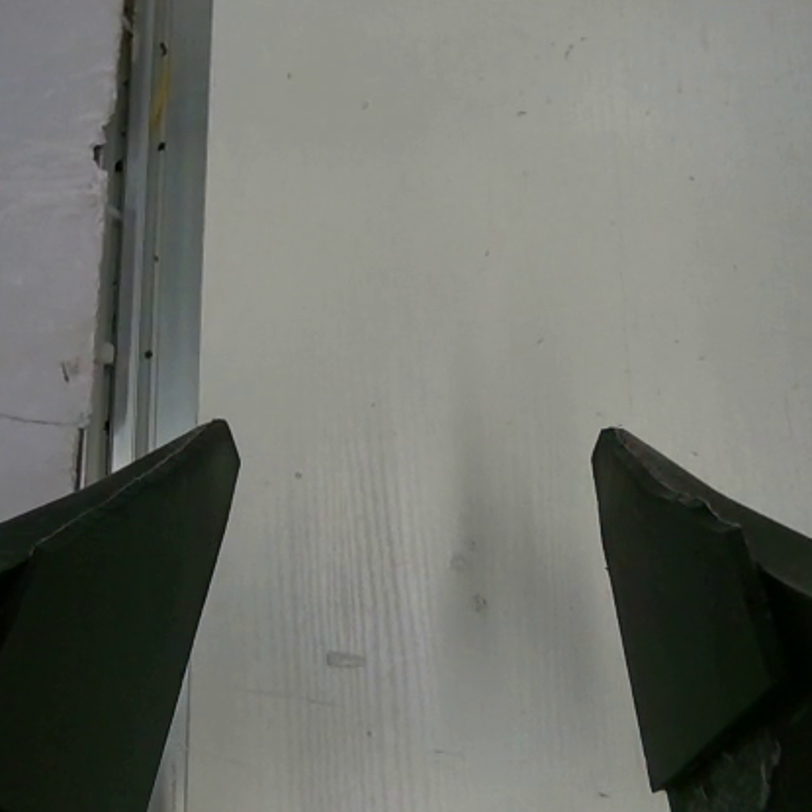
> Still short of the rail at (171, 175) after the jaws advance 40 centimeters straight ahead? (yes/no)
no
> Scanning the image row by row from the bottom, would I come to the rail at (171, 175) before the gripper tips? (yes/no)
no
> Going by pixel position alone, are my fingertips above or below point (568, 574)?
above
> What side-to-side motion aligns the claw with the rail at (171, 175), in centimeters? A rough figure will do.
11 centimeters to the left
